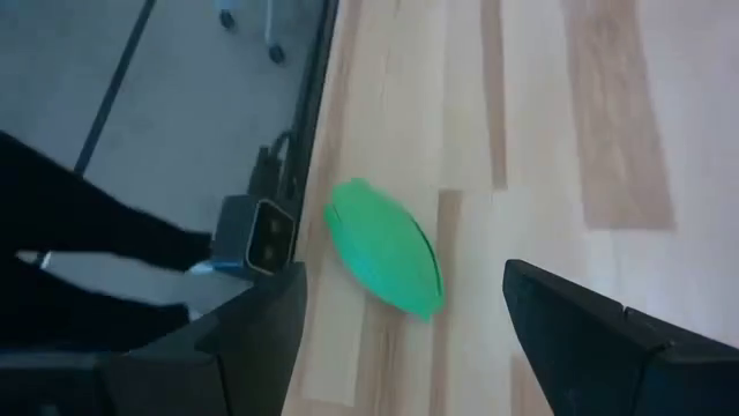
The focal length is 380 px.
(1) Would the green toy vegetable make it through a 0.1 m-wide passage? Answer yes or no.
Solution: Yes
(2) wondering how long the green toy vegetable is
Solution: Probably 0.091 m.
(3) Could you estimate how far the green toy vegetable is from the camera?
Solution: 0.208 m or so.
